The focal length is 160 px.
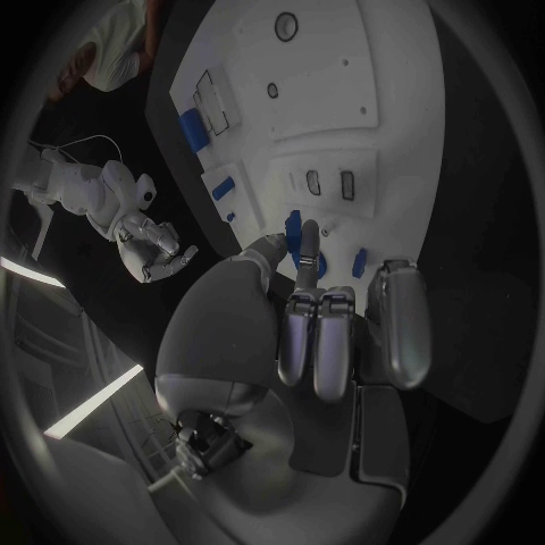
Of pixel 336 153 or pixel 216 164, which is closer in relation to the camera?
pixel 336 153

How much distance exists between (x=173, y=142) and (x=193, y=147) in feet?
0.713

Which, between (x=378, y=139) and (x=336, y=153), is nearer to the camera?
(x=378, y=139)

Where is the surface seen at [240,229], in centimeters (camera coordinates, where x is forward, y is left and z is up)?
(31.4, 7.2, 7.2)

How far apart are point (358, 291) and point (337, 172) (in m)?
0.137

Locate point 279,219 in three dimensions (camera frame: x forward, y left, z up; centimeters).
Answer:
(22.4, -0.7, 6.3)

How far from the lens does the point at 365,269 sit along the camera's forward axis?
172mm

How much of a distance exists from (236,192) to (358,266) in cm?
19.7

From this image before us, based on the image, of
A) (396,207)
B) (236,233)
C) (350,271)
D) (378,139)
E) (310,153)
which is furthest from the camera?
(236,233)

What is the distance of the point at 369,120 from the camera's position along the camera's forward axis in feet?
0.248

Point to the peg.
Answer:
(293, 225)

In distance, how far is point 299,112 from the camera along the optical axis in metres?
0.104

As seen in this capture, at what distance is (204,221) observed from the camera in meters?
0.503

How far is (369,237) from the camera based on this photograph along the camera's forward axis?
0.142 metres

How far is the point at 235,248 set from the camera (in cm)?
44.7

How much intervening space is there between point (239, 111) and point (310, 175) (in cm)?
11.0

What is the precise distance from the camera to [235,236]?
399 millimetres

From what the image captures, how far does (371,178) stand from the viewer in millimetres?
101
